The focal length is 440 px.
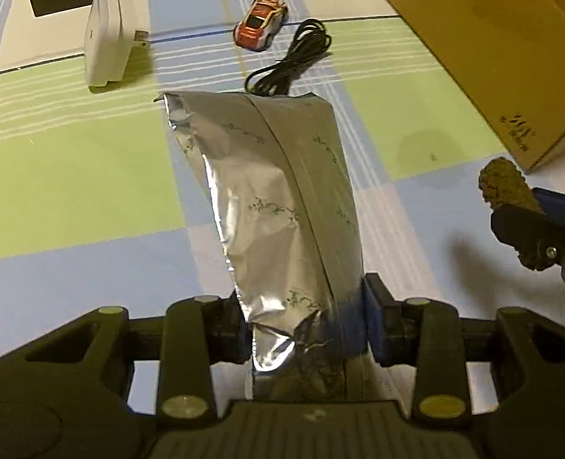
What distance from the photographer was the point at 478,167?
0.329 meters

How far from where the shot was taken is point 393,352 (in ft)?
0.332

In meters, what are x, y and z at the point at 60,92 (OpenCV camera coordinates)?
(-0.178, -0.103, 0.307)

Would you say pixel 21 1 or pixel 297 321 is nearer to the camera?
pixel 297 321

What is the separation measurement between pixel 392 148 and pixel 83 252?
231mm

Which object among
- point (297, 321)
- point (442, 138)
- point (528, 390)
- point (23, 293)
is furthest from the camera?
point (442, 138)

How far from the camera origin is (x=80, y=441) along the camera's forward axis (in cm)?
5.5

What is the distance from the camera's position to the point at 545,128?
29.0 cm

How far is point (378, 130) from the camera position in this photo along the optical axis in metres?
0.330

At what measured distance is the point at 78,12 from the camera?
0.343 m

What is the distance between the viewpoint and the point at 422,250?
11.46 inches

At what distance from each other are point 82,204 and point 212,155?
0.184 metres

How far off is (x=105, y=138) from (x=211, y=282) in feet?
0.429

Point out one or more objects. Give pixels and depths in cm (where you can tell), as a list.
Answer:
- toy car (261, 22): 34.0 cm
- coiled black cable (294, 60)
- white charger (108, 46): 27.9 cm
- bench (32, 202): 26.8 cm
- silver foil pouch (267, 202): 13.0 cm

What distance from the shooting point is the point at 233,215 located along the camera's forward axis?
0.414 ft

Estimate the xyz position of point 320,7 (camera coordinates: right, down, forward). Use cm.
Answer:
(3.4, -21.1, 38.5)

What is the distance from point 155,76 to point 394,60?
0.682 feet

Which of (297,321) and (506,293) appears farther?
(506,293)
